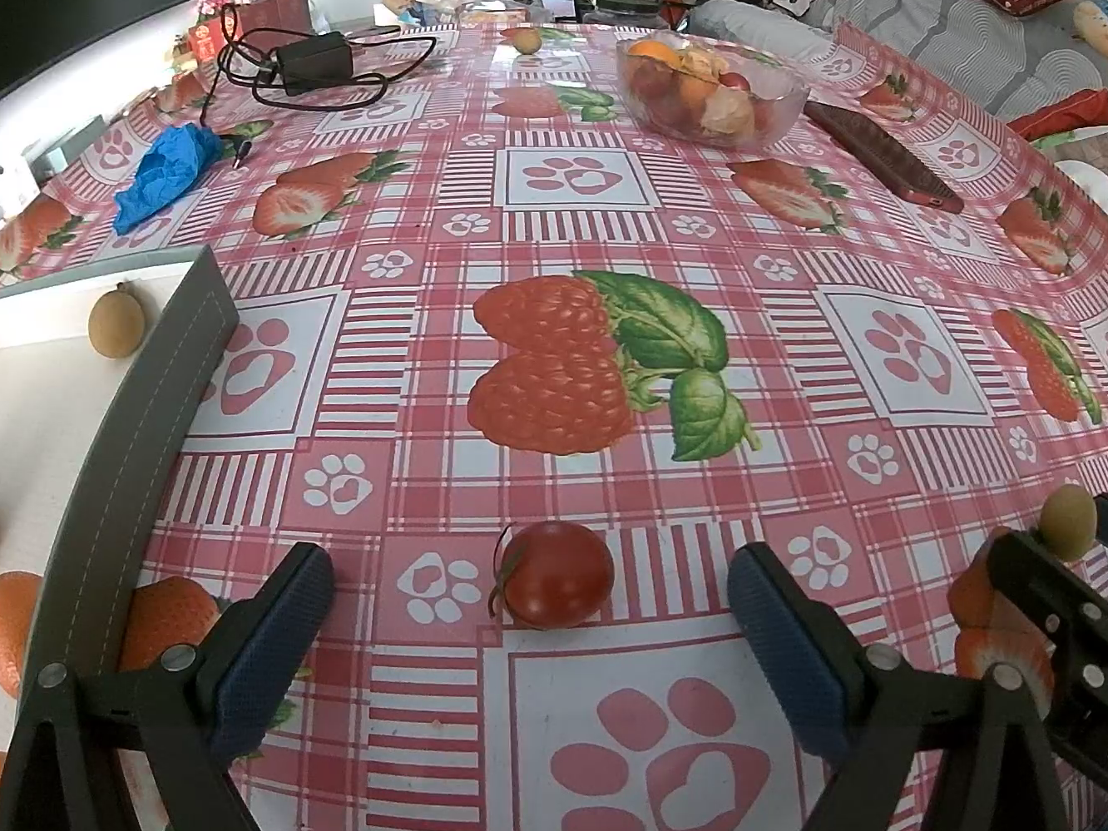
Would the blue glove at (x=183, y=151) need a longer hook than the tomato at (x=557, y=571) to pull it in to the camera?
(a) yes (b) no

a

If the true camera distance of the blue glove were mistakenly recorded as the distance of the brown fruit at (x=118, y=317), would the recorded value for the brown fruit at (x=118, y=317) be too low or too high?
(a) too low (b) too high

b

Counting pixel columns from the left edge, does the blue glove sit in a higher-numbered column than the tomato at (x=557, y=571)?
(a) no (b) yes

a

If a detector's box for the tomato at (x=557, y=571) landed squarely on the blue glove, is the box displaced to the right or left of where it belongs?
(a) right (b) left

b

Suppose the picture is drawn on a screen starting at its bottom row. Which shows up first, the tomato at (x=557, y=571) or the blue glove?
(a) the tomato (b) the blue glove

a

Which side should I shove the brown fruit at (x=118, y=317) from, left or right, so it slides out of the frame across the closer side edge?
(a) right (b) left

a

